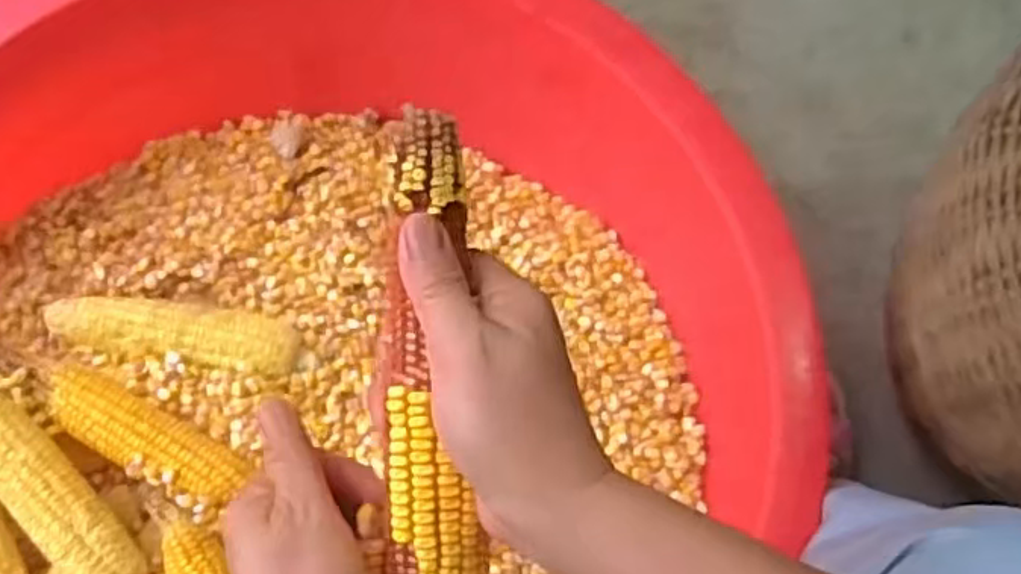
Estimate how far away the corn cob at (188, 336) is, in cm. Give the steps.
Opposite edges: (42, 311), (299, 351)
Actual span ≈ 19.9 cm
Span in the image = √((299 − 42)² + (351 − 311)²) = 260 px
Focal length ≈ 910 px
Distance = focal length × actual span ÷ span in the image = 910 × 19.9 ÷ 260 = 69.7 cm
